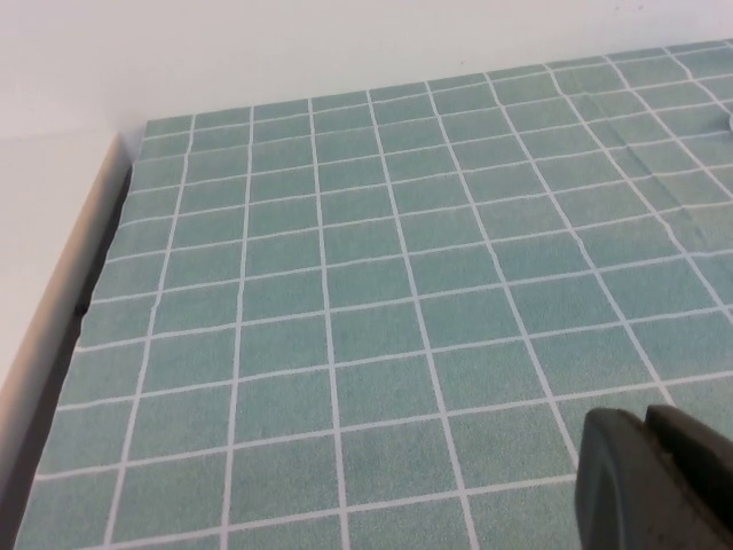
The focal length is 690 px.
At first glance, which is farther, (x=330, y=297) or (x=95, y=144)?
(x=95, y=144)

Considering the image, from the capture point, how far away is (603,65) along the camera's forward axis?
55.8 centimetres

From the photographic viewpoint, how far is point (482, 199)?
0.435 metres

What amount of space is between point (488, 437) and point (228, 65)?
0.390 m

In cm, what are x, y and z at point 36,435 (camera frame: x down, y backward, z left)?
(7.9, -36.1, 17.1)

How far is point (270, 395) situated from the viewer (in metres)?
0.329

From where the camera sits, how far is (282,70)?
1.851ft

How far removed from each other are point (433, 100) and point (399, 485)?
13.77 inches

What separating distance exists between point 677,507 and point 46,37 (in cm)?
56.7

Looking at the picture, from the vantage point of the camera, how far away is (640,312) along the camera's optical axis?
0.343 metres

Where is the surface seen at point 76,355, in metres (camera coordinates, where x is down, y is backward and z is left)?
(0.038, -0.367, 0.153)

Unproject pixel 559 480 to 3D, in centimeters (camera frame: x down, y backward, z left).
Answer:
(7.8, -27.7, -7.5)

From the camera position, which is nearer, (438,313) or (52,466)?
(52,466)

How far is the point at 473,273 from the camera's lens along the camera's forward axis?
1.249 feet

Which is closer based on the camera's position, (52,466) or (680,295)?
(52,466)

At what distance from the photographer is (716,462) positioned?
0.094 meters

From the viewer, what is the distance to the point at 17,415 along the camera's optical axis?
0.353 metres

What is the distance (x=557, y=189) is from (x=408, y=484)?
9.00 inches

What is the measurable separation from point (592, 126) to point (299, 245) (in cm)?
22.6

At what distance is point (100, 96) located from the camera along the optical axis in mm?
565

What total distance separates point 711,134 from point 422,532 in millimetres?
341

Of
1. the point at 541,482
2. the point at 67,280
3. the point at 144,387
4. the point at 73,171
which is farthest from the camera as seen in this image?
the point at 73,171

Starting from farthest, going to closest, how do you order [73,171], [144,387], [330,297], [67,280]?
1. [73,171]
2. [67,280]
3. [330,297]
4. [144,387]
